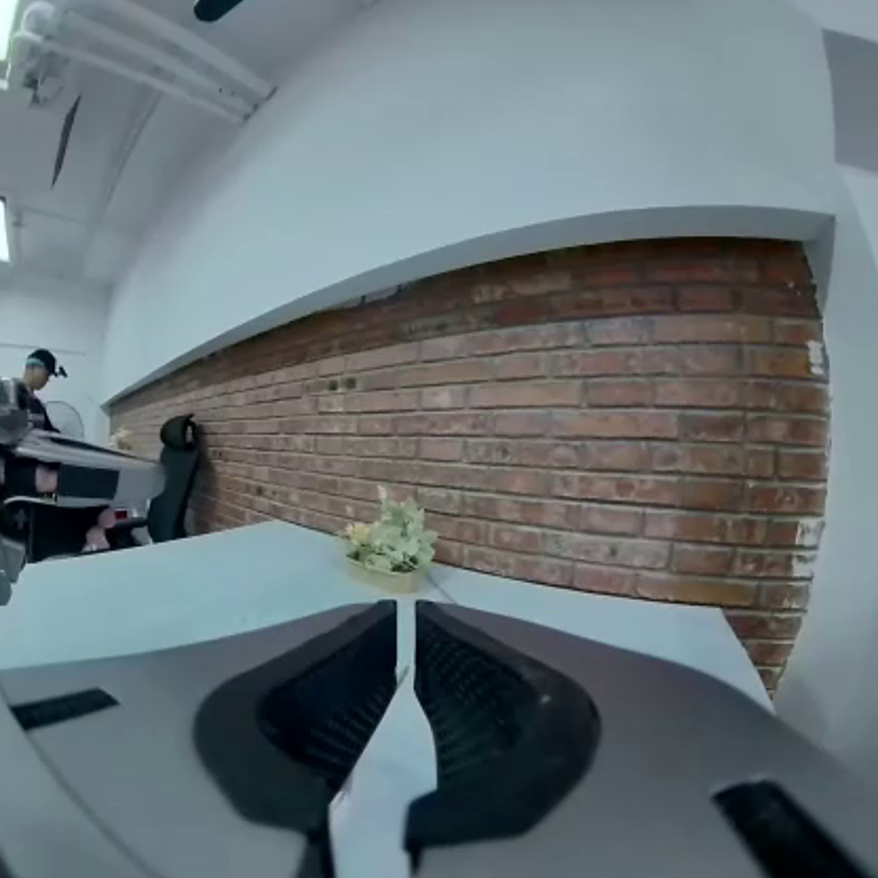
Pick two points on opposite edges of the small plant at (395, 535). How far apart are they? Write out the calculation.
True size ~ 15.3 cm
Opposite edges: (368, 567), (419, 508)
Apparent size = sqrt((419 - 368)**2 + (567 - 508)**2) = 78 px
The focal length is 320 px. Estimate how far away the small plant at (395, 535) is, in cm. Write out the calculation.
Depth = focal length * true size / apparent size = 320 * 15.3 / 78 = 62.8 cm
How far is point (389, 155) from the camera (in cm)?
62.4
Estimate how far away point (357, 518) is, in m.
0.842
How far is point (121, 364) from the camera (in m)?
2.196
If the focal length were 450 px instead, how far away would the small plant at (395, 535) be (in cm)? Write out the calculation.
Depth = focal length * true size / apparent size = 450 * 15.3 / 78 = 88.3 cm
